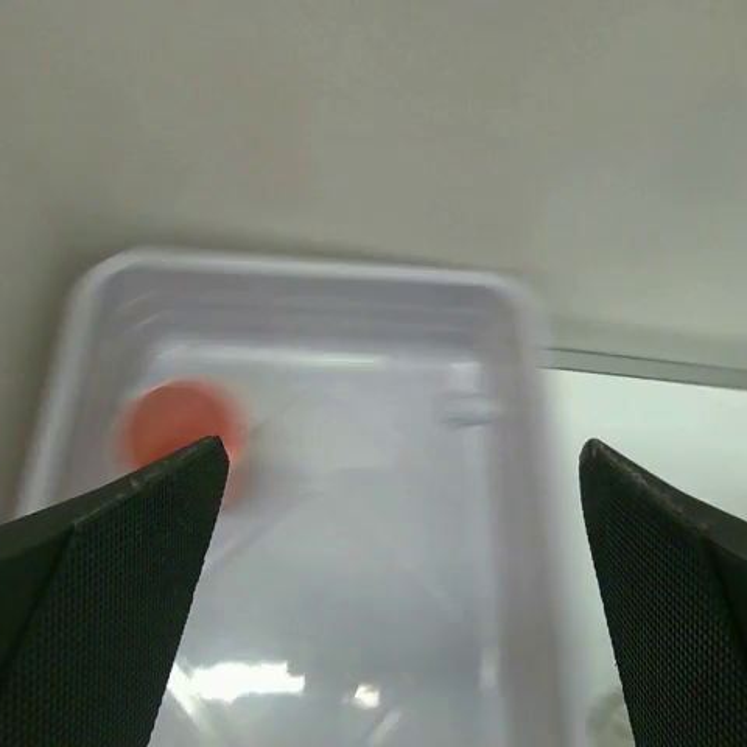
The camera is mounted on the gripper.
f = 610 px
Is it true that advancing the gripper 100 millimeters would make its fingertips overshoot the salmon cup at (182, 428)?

No

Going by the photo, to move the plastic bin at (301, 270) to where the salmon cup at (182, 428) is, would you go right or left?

left

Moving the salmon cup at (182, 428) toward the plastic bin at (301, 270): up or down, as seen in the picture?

up

